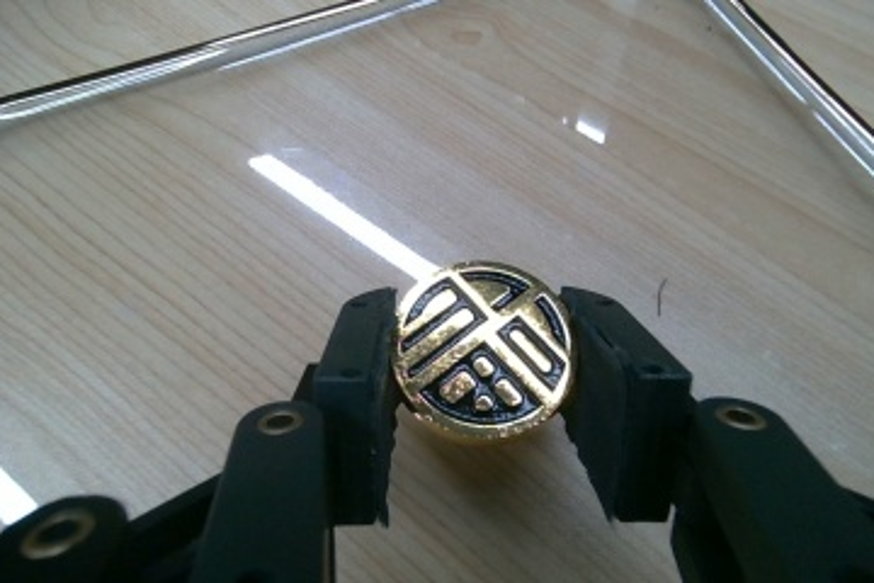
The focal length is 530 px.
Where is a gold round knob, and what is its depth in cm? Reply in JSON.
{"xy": [484, 360], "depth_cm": 8.7}
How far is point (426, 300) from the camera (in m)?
0.093
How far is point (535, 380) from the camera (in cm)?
8.5
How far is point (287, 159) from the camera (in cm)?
14.8
